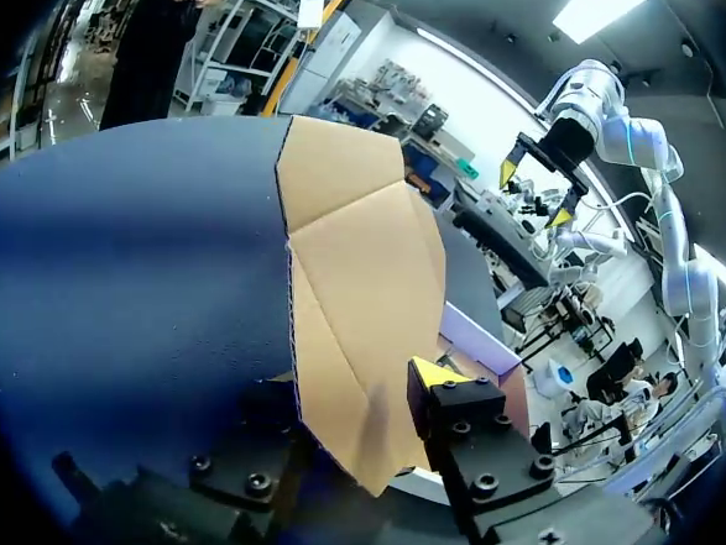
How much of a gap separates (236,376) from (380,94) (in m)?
5.127

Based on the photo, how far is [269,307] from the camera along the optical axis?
19.8 cm

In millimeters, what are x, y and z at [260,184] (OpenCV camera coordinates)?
(-136, -114, 311)

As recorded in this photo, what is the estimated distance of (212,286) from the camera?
7.01 inches

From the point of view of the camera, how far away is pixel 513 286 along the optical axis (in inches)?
54.74

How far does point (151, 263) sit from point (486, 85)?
515.4cm

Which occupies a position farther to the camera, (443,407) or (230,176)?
(230,176)

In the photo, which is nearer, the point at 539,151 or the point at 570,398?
the point at 539,151

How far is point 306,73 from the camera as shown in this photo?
9.821 feet

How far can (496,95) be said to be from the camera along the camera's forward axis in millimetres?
3391

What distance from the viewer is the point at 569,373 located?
182.3 centimetres

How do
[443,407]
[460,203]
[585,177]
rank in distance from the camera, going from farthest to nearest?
[460,203] > [585,177] > [443,407]

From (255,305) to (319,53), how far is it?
4.203 m

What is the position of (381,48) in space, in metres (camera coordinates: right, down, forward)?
(0.304, -4.179, 3.549)

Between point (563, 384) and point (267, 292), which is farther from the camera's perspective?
point (563, 384)

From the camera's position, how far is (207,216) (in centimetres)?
22.1

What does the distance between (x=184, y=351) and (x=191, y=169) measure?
0.231 metres

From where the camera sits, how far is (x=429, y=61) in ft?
11.330

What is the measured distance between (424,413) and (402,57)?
17.468 ft

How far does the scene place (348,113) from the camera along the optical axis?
391.3 cm

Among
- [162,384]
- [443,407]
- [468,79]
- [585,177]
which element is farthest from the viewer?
[468,79]

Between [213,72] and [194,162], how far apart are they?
284.5 centimetres

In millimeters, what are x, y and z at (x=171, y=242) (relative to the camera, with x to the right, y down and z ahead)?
(-162, -24, 177)
